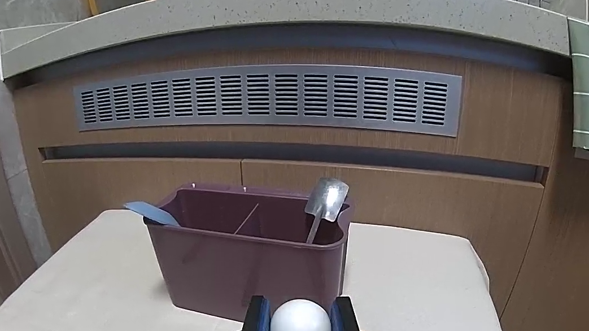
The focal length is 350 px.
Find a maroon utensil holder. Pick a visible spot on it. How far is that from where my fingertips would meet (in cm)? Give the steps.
Where the fingertips would meet: pixel (302, 313), depth ≈ 12.9 cm
Maroon utensil holder: pixel (237, 245), depth ≈ 28.4 cm
Ahead = object depth - fingertip depth = 28.4 - 12.9 = 15.5 cm
Right of the fingertips ≈ -5.2 cm
Down from the fingertips ≈ -1.3 cm
Total distance = √(ahead² + right² + down²) = √(15.5² + (-5.2)² + (-1.3)²) = 16.4 cm
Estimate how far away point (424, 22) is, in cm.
33.5
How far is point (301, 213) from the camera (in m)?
0.34
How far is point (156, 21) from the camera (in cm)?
38.3
